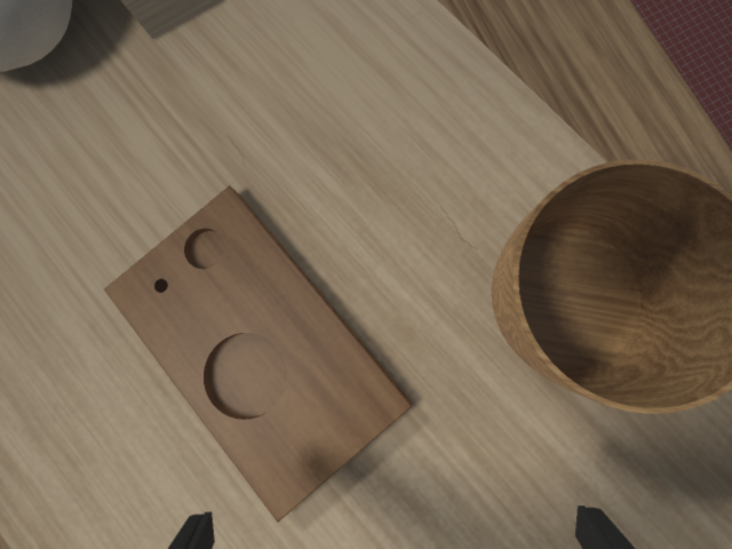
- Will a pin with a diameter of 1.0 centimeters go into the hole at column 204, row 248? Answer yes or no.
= Yes.
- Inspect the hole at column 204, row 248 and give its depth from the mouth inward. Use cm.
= 0.5
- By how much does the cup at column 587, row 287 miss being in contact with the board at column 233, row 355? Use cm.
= 3.8
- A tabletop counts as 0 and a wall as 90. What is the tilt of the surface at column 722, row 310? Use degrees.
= 87
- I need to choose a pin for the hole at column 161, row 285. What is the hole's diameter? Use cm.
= 0.5
